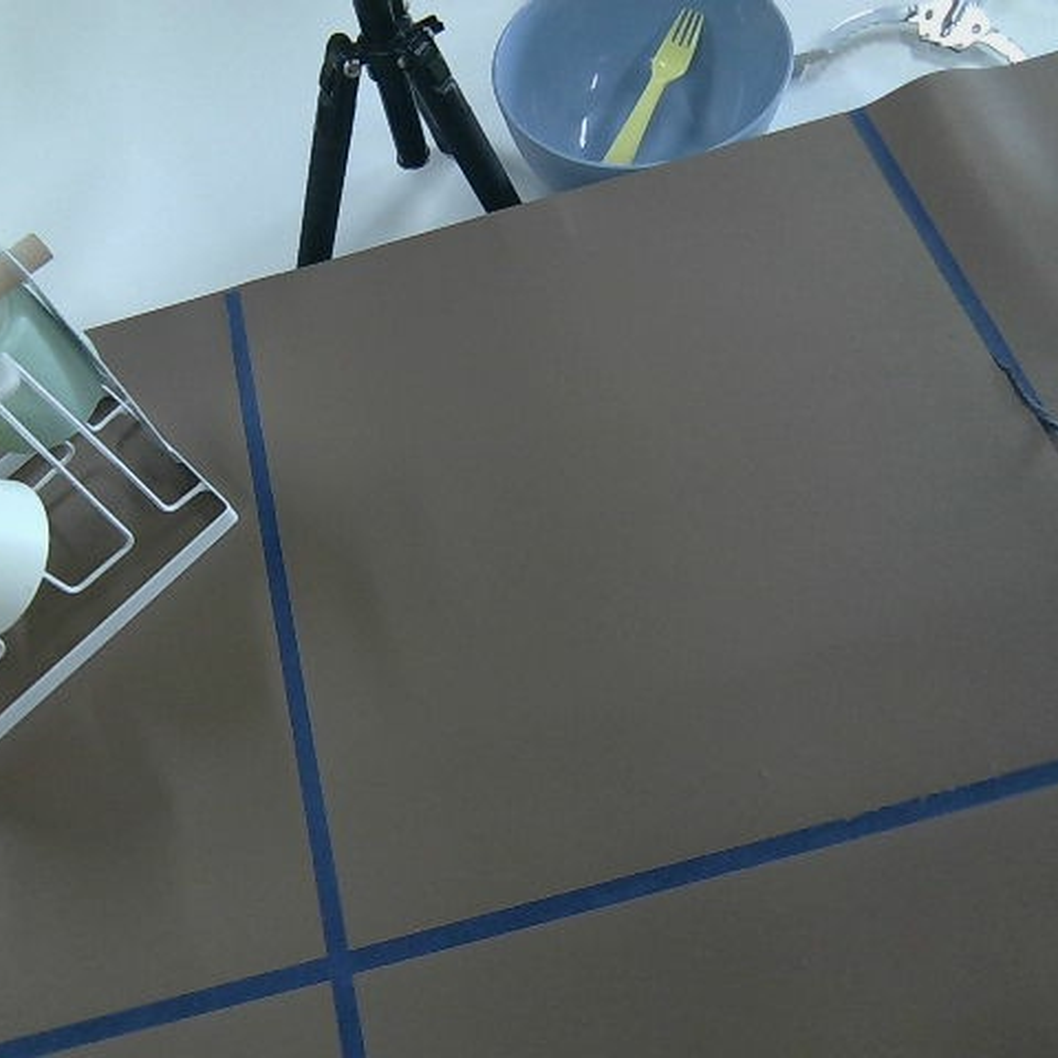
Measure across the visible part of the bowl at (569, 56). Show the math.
Real span: about 18.7 cm
Opposite edges: (497, 94), (781, 94)
Apparent span = 781 - 497 = 284 px
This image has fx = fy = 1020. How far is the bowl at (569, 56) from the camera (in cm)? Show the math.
Distance = focal length * real span / apparent span = 1020 * 18.7 / 284 = 67.2 cm
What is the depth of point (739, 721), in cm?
48.1
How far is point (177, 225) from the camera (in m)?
0.81
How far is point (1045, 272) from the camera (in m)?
0.56
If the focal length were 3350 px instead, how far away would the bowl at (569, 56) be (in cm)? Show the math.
Distance = focal length * real span / apparent span = 3350 * 18.7 / 284 = 220.6 cm
